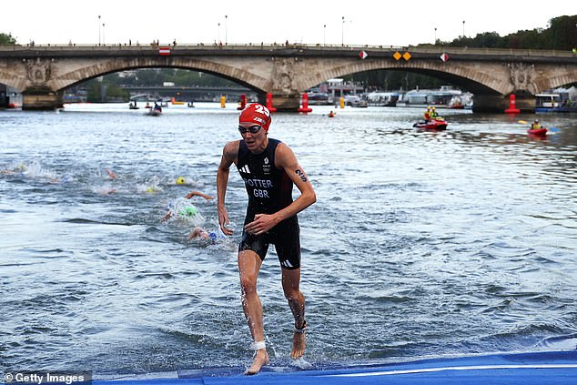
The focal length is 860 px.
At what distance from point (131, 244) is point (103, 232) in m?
1.30

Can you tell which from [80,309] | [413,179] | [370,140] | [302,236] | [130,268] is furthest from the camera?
[370,140]

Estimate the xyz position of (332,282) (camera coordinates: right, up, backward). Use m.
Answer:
(0.59, -1.21, -11.53)

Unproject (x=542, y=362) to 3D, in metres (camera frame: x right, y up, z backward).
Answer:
(1.95, -1.31, -6.60)

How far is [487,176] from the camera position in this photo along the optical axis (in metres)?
26.3

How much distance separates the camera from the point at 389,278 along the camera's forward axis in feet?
38.7

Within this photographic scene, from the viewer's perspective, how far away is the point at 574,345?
8352mm

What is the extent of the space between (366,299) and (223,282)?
203 centimetres

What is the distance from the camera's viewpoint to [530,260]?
12961 millimetres

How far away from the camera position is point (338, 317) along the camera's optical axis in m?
9.81

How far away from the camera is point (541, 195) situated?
69.9ft

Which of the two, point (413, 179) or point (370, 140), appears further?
point (370, 140)

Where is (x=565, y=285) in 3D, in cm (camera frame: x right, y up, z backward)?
(366, -123, -1137)

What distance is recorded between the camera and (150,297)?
10.6 metres

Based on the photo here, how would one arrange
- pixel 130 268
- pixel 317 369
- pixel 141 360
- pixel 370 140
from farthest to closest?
pixel 370 140, pixel 130 268, pixel 141 360, pixel 317 369

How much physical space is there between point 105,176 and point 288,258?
59.5ft

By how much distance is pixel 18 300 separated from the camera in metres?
10.2

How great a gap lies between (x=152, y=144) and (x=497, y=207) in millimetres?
24301

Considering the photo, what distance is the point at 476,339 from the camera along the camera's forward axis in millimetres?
8891

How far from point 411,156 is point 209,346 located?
1040 inches

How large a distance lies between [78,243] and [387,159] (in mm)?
19898

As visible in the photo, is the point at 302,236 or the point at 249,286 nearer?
the point at 249,286

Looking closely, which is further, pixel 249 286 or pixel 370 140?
pixel 370 140
